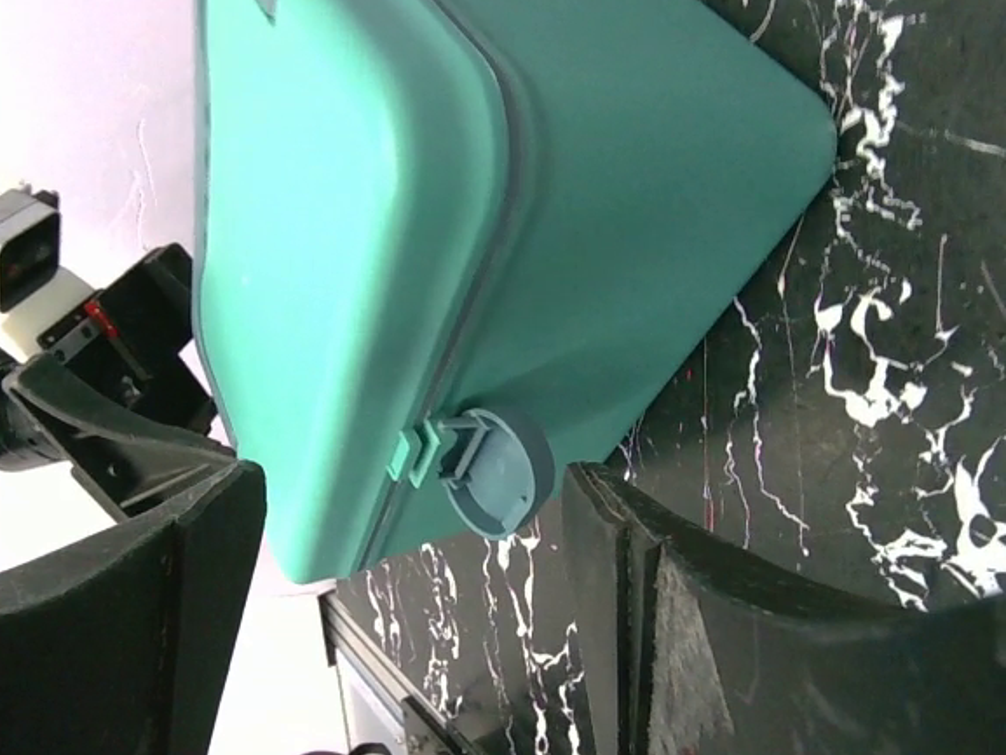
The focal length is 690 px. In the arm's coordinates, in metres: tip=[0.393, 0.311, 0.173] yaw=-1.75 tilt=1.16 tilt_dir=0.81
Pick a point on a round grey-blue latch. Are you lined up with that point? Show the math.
Round grey-blue latch: at (501, 468)
Where the gripper would land if it went straight down: (838, 373)
Gap right in the image ≈ -0.035 m
Gap up in the image ≈ -0.025 m
Image right, in the arm's axes = (cos(yaw), sin(yaw)) = (cos(-1.75), sin(-1.75)) = (-0.178, -0.984)
Image up, in the arm's axes = (-sin(yaw), cos(yaw)) = (0.984, -0.178)
Move = gap right · image right + gap up · image up = -0.035 · (-0.178, -0.984) + (-0.025) · (0.984, -0.178) = (-0.018, 0.039) m
New position = tip + move = (0.393, 0.311) + (-0.018, 0.039) = (0.375, 0.350) m
Length of the move = √((-0.018)² + 0.039²) = 0.043 m
Lined up (within 0.02 m)? 0.043 ≥ 0.02, so no
